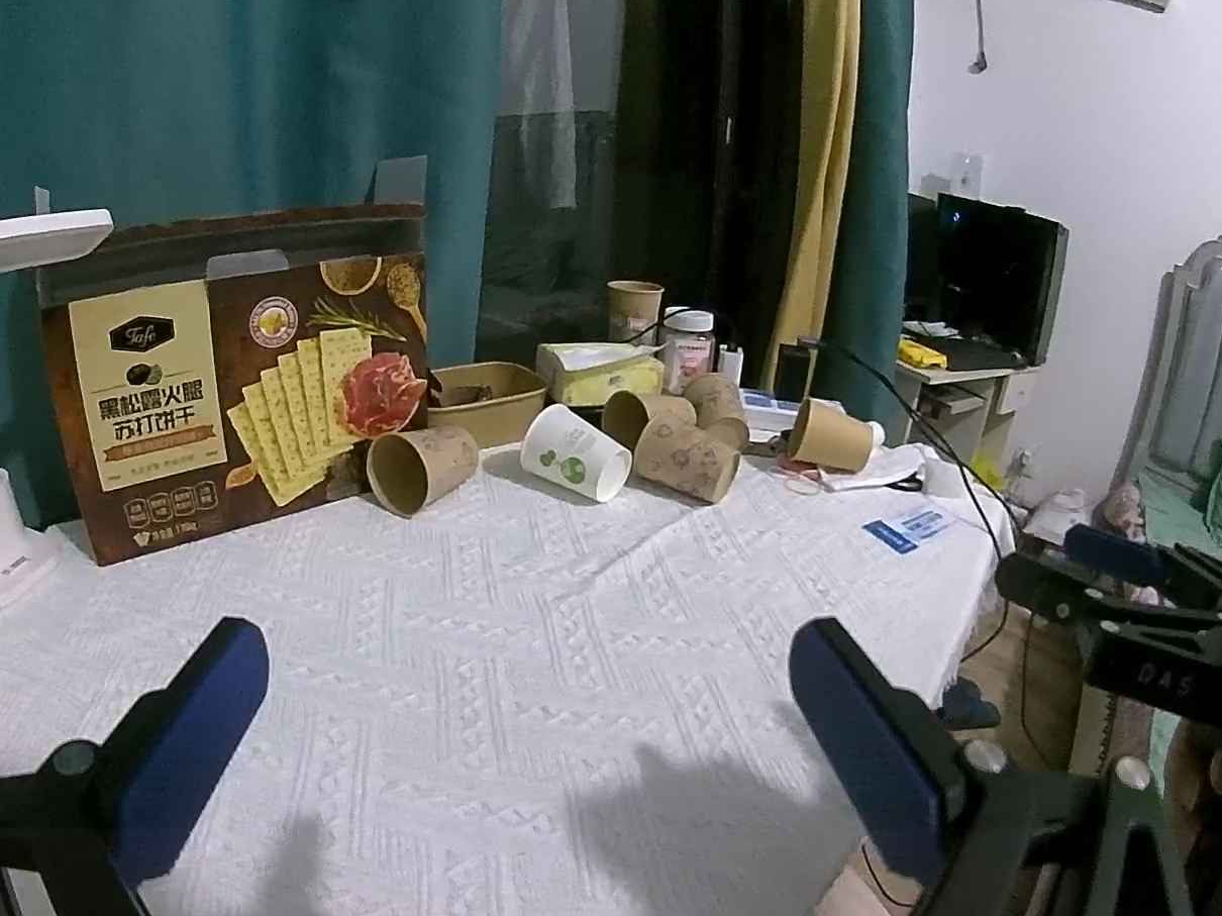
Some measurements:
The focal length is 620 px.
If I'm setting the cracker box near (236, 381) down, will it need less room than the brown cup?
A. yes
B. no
B. no
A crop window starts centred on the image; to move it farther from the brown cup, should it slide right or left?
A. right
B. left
A. right
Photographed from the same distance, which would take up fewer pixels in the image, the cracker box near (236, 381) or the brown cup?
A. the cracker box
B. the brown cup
B. the brown cup
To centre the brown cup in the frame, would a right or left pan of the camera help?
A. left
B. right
A. left
